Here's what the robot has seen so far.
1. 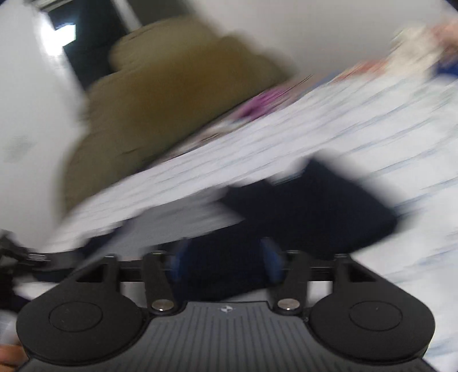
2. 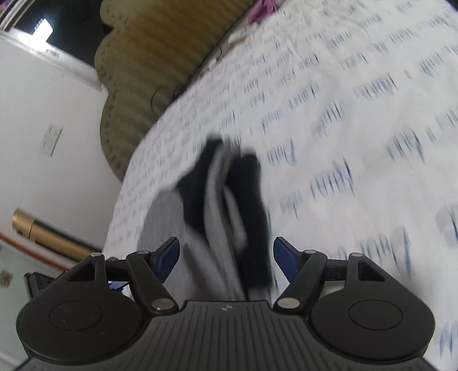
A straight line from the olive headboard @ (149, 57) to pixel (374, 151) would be one hundred nineteen centimetres long.
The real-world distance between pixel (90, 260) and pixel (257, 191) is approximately sixteen centimetres.
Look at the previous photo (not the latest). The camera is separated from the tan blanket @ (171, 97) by one hundred twelve centimetres.
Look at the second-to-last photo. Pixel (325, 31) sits one hundred twenty-nine centimetres from the camera.
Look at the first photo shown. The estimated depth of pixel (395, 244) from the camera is twelve centimetres.
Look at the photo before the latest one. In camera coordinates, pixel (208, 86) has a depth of one hundred twenty-five centimetres.
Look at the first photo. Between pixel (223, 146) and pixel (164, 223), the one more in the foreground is pixel (164, 223).
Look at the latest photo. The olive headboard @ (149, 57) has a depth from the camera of ninety-three centimetres.
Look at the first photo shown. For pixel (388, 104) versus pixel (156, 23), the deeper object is pixel (156, 23).
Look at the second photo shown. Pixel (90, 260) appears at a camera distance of eight centimetres.
